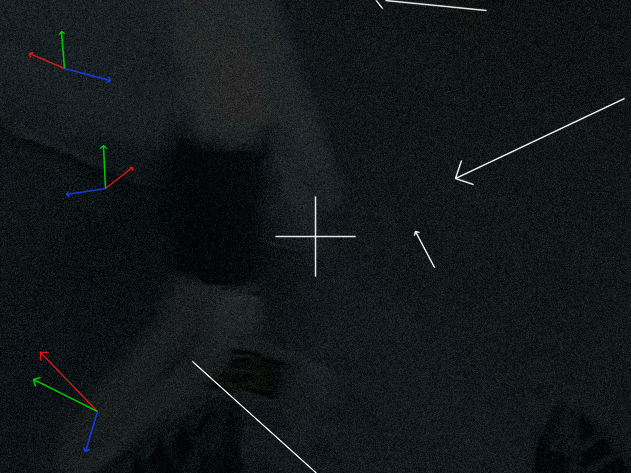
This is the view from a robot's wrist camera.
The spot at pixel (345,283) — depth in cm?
30.3

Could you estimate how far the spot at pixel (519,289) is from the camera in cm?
31.6

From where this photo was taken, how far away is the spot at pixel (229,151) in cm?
13.0

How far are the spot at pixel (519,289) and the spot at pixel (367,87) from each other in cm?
10.6

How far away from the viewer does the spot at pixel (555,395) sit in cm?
29.1

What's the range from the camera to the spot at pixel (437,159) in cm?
34.7

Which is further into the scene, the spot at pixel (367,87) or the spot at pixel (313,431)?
spot at pixel (367,87)

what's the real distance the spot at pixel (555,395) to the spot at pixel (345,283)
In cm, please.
7.7

